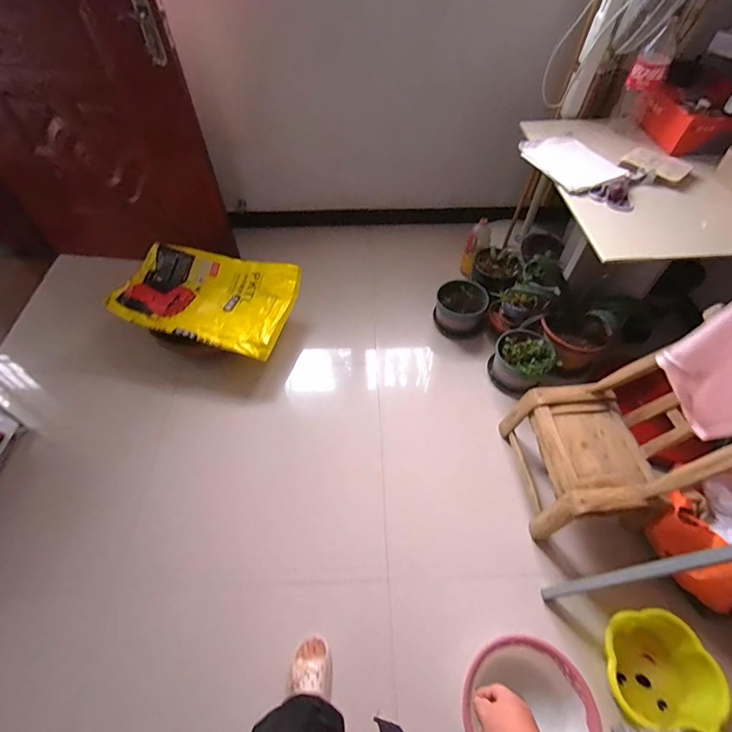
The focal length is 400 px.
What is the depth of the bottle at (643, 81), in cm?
130.6
